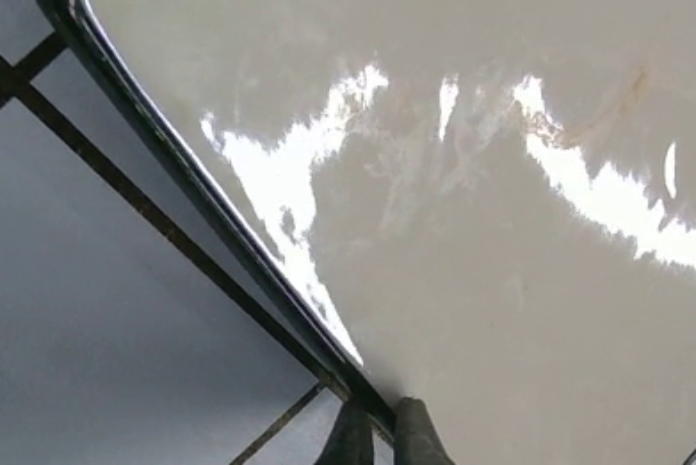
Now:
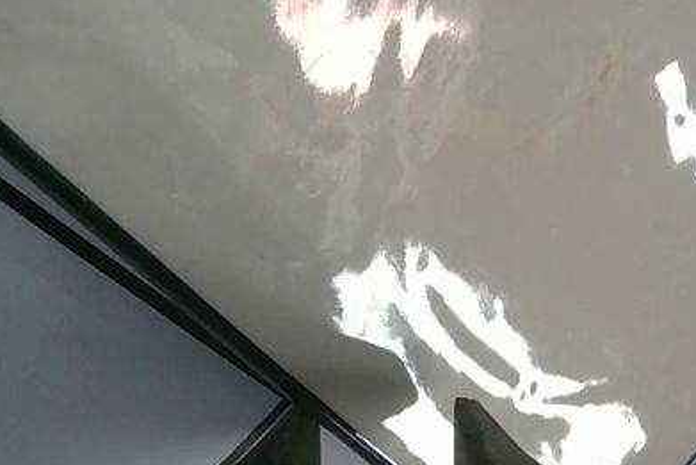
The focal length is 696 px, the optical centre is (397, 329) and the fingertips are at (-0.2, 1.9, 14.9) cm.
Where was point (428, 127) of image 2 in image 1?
[483, 120]
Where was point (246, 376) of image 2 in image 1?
[292, 358]
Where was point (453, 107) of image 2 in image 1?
[506, 103]
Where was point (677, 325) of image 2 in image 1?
[678, 333]
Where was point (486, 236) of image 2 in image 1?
[522, 229]
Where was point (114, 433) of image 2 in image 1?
[161, 403]
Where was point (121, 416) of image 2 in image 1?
[170, 385]
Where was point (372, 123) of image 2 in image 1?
[437, 112]
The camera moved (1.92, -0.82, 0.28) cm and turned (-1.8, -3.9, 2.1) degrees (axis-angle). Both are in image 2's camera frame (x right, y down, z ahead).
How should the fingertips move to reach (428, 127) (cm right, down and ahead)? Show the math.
Match in image 1: (483, 120)
Lens distortion: small
Without the rotation = (483, 120) rotated by (1.8, 3.9, -2.1) degrees = (524, 90)
Shift in x = 524 - 428 = 96 px
Pixels from centre = 524 - 397 = 127 px
Depth = (focal length · move right - pixels from centre · move ahead) / shift = (696 · 1.92 - 127 · 0.28) / 96 = (1336.32 - 35.56) / 96 = 1300.76 / 96 = 13.5 cm
Right of the camera = (x - centre x) · depth / focal length = (428 - 397) · 13.5 / 696 = 0.6 cm
Down from the camera = (y - centre y) · depth / focal length = (127 - 329) · 13.5 / 696 = -3.9 cm
From the fingertips = (right, down, depth) - fingertips = (0.6, -3.9, 13.5) - (-0.2, 1.9, 14.9) = (0.8, -5.8, -1.4) cm
If I closed now, would that point be between the fingertips? no
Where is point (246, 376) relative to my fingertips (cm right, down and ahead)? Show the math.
Match in image 1: (292, 358)
Lens distortion: small
Without the rotation = (292, 358) rotated by (1.8, 3.9, -2.1) degrees = (341, 339)
Shift in x = 341 - 246 = 95 px
Pixels from centre = 341 - 397 = -56 px
Depth = (focal length · move right - pixels from centre · move ahead) / shift = (696 · 1.92 - (-56) · 0.28) / 95 = (1336.32 - (-15.68)) / 95 = 1352 / 95 = 14.2 cm
Right of the camera = (x - centre x) · depth / focal length = (246 - 397) · 14.2 / 696 = -3.1 cm
Down from the camera = (y - centre y) · depth / focal length = (376 - 329) · 14.2 / 696 = 1.0 cm
From the fingertips = (right, down, depth) - fingertips = (-3.1, 1.0, 14.2) - (-0.2, 1.9, 14.9) = (-2.9, -0.9, -0.7) cm
If I closed now, would that point be between the fingertips? maybe
